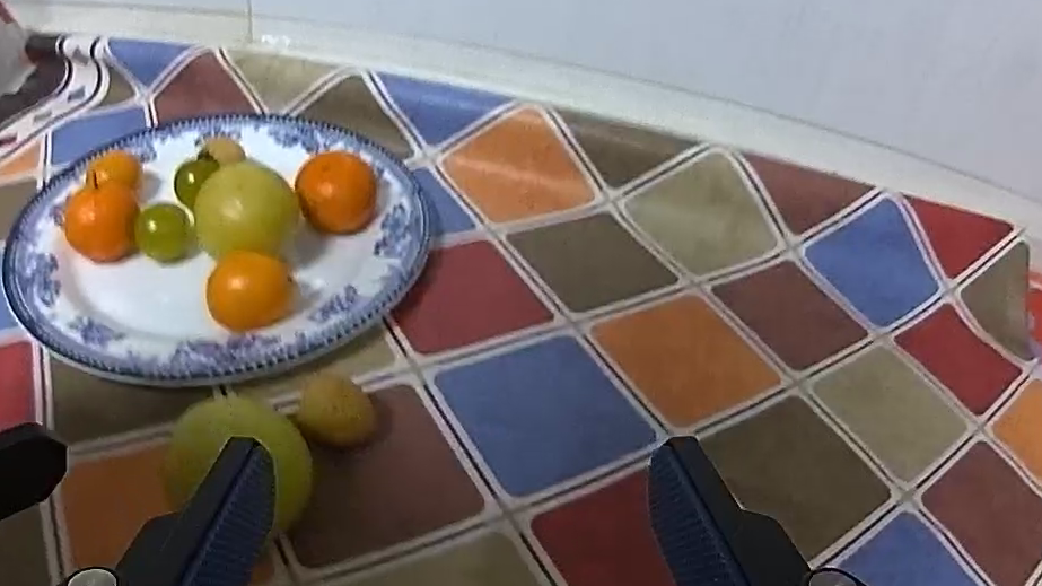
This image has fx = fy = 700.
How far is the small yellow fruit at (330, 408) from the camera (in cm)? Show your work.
Actual size ≈ 2.9 cm
Edges: (299, 398), (377, 424)
Size in the image = √((377 - 299)² + (424 - 398)²) = 82 px
Depth = focal length × actual size / size in the image = 700 × 2.9 / 82 = 24.8 cm
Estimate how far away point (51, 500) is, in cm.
21.0
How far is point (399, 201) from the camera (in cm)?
36.0
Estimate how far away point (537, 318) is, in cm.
31.4
